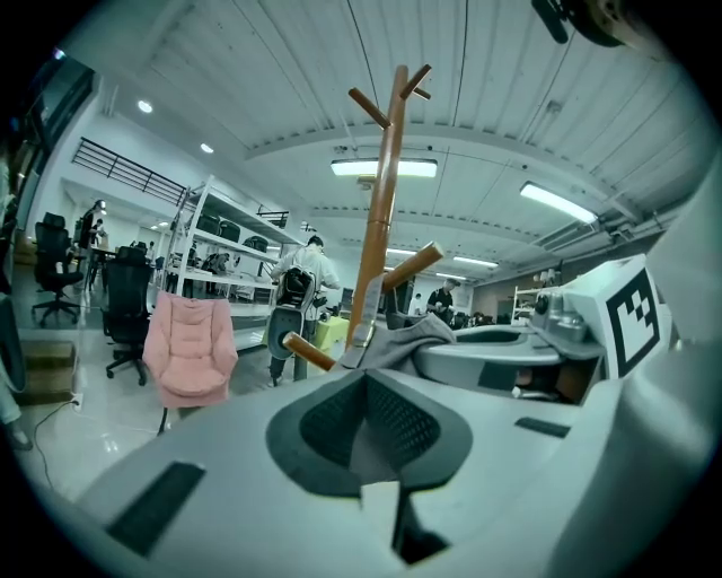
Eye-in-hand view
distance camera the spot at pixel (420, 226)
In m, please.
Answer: Maybe 3.276 m.
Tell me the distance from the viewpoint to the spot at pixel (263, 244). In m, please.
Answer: The depth is 2.115 m.
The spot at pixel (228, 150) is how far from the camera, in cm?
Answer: The camera is 154.0 cm from the spot at pixel (228, 150).
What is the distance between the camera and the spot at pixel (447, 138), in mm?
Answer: The depth is 1135 mm.
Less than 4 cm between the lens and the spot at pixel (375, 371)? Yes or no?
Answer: no
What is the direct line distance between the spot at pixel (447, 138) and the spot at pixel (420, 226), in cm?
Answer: approx 218.6 cm
